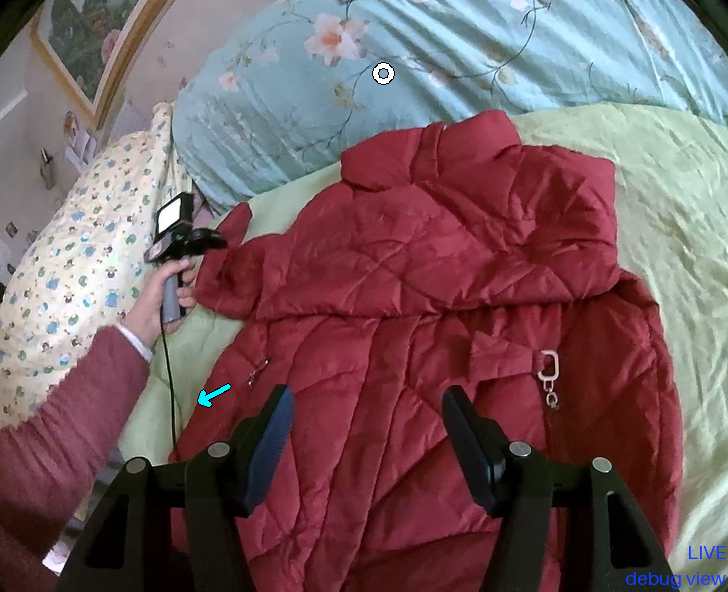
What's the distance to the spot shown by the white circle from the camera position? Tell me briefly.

Close to 387 millimeters.

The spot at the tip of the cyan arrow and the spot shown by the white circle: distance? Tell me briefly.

About 549 millimeters apart.

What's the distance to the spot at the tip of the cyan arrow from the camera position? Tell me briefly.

Looks like 330 millimeters.

